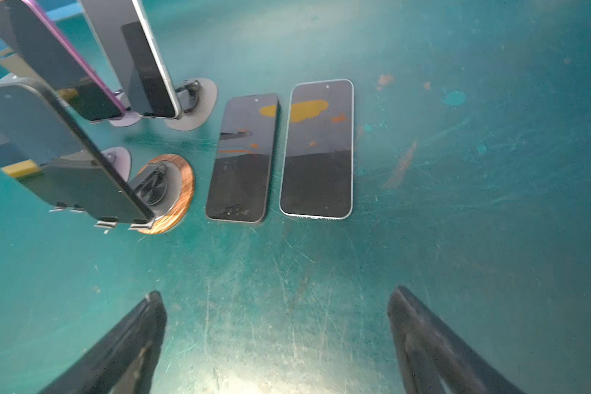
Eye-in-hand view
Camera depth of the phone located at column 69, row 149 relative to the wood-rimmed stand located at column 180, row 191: closer.
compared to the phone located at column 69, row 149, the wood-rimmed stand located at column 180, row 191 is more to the right in this shot.
